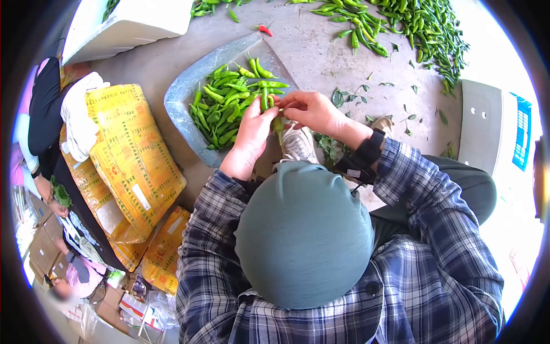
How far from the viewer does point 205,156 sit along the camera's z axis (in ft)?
1.471

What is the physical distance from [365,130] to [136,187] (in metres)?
0.562

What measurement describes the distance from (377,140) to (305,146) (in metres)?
0.242

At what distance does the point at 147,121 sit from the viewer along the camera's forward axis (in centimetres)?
44.3

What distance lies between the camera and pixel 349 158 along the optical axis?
28.5 centimetres

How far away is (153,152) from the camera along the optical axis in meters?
0.458

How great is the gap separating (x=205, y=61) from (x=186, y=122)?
17.8 cm

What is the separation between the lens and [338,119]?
0.845 ft

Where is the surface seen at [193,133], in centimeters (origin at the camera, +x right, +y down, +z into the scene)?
(-23.9, -12.7, 44.0)

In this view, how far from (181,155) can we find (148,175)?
17.0cm

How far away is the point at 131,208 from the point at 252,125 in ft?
1.234

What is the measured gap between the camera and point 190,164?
0.591m

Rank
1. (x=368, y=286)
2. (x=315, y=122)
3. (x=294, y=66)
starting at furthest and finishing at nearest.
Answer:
(x=294, y=66), (x=315, y=122), (x=368, y=286)

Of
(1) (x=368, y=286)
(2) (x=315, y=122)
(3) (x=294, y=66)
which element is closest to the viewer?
(1) (x=368, y=286)

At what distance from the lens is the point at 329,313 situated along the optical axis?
112mm

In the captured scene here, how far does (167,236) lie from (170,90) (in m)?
0.480

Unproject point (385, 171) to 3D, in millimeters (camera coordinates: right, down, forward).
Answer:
(169, -12, 241)

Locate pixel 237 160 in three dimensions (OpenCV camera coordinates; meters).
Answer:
(-0.069, -0.033, 0.291)

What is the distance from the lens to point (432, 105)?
1.432 feet

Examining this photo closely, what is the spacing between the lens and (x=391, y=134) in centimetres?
46.1

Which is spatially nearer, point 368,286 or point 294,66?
point 368,286

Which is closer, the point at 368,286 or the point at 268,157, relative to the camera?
the point at 368,286
